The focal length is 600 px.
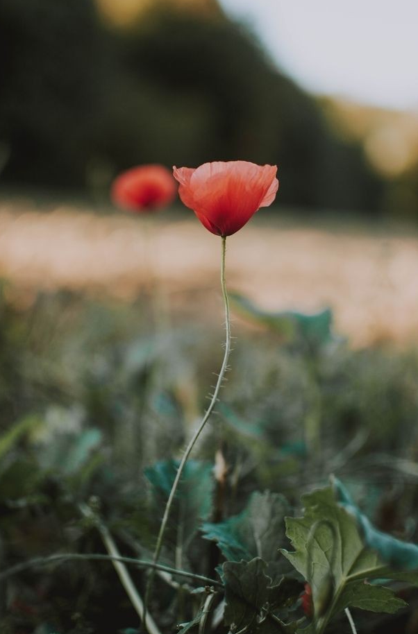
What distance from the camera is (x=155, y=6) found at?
13.8m

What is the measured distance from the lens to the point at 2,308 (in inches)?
43.6

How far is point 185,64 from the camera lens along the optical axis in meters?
13.6

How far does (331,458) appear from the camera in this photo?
0.96 meters

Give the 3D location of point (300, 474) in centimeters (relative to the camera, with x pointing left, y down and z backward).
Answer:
(-13, 22, -83)

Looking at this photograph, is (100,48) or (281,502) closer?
(281,502)

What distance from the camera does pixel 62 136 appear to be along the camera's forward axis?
9.63 m

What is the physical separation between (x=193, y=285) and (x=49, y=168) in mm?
8148

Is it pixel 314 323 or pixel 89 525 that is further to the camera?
pixel 314 323

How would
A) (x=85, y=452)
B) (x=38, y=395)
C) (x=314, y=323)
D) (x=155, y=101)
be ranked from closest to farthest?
(x=85, y=452)
(x=314, y=323)
(x=38, y=395)
(x=155, y=101)

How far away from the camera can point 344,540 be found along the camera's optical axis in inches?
16.7

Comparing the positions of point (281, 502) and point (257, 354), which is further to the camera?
point (257, 354)

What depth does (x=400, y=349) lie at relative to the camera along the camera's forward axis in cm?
143

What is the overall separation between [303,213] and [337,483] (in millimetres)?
8773

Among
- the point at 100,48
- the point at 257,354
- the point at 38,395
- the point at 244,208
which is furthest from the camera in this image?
the point at 100,48

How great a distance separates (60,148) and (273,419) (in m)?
9.67

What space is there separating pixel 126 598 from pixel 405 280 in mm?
817

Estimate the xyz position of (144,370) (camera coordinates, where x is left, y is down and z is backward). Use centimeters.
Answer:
(10, 8, -94)

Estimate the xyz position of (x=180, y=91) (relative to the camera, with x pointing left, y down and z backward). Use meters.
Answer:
(0.64, -5.13, -13.77)

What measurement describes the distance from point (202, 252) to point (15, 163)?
23.6ft

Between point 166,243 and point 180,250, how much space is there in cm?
30

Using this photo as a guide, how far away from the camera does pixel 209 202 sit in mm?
434

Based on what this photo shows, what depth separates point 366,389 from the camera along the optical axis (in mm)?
1125
